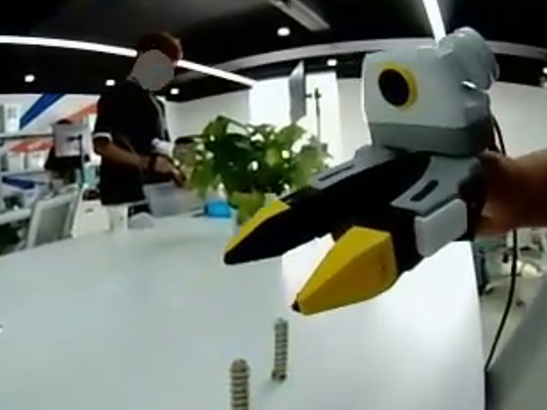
Query: how far is the surface at x=418, y=368 from the person near x=137, y=119 in real life
Reply in plain English.
Result: My estimate is 1.65 meters.
Query: Tell me how far it is between the surface at x=421, y=41 and the surface at x=237, y=94. Reply in plain English.
Result: About 3.20 meters, straight-line.
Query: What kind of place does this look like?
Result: It looks like an indoor office or workspace with desks and ceiling lights.
Query: Which is farther from the spot the photo was taken from, the person near x=137, y=119 or the surface at x=192, y=23? Reply in plain English.
Result: Looks like the surface at x=192, y=23.
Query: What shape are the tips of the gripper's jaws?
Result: They taper to a point, a bit like a beak.
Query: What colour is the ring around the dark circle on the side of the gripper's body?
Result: Yellow.
